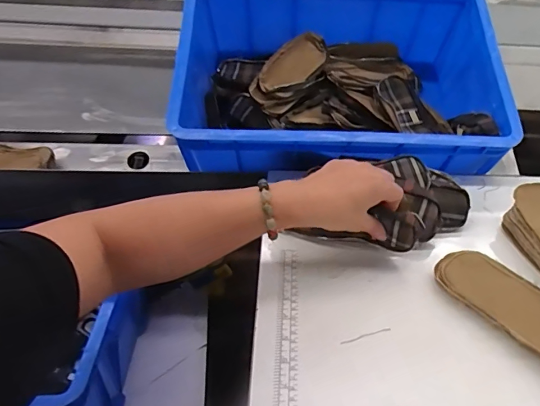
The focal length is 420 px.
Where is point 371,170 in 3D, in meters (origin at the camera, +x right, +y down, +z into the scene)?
(0.112, -0.035, 0.447)

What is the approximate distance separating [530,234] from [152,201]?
0.450m

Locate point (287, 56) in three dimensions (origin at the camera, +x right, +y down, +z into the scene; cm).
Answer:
(3.4, -26.8, 76.9)

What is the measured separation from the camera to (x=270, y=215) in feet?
1.368

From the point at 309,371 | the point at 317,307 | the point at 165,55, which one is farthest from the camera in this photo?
the point at 165,55

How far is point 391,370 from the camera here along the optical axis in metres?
0.400

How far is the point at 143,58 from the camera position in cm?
88.9

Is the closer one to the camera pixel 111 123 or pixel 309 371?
pixel 309 371

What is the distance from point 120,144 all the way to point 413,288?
59.7cm

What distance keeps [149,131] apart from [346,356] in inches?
23.27

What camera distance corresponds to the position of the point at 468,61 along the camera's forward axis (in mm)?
735

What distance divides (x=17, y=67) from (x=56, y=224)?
24.94 inches

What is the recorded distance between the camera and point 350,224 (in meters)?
0.448

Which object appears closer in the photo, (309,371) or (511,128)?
(309,371)

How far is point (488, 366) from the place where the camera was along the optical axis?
39.6 cm

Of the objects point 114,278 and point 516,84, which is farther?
point 516,84

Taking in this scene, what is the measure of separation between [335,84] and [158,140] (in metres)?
0.351

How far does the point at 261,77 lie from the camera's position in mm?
729

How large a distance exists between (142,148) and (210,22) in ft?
0.883

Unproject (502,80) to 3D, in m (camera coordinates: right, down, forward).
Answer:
(0.364, -0.191, 0.617)

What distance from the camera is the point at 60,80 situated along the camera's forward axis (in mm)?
864

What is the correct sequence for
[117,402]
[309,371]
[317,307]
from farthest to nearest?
1. [117,402]
2. [317,307]
3. [309,371]

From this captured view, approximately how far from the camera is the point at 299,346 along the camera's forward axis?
427 millimetres
